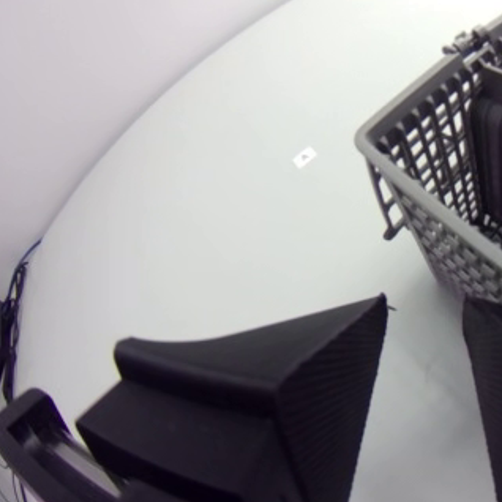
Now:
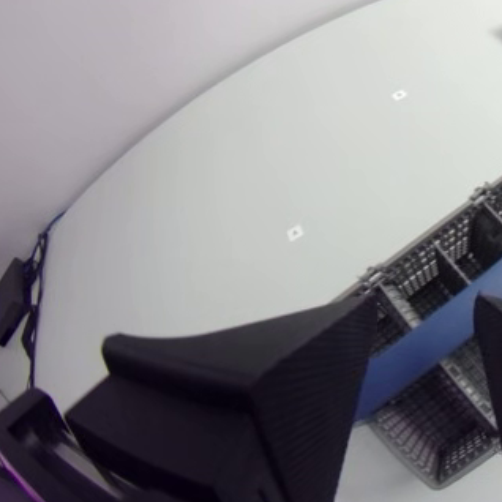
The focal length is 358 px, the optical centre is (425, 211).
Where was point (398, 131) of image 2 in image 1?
[428, 34]
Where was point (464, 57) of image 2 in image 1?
out of view
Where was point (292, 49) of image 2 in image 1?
[288, 10]
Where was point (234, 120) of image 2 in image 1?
[227, 78]
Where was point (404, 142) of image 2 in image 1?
[439, 40]
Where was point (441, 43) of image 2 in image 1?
out of view
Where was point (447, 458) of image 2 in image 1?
out of view
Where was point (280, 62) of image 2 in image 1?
[275, 22]
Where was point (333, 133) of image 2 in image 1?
[348, 52]
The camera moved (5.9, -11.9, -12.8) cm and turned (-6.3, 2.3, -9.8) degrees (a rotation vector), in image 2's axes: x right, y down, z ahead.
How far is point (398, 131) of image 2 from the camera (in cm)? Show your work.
Match in image 1: (428, 34)
Lens distortion: too large to triangulate
Depth by eye ≈ 45.1 cm
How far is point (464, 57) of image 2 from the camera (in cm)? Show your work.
Match in image 1: out of view, so can't triangulate
Depth by eye ≈ 50.7 cm
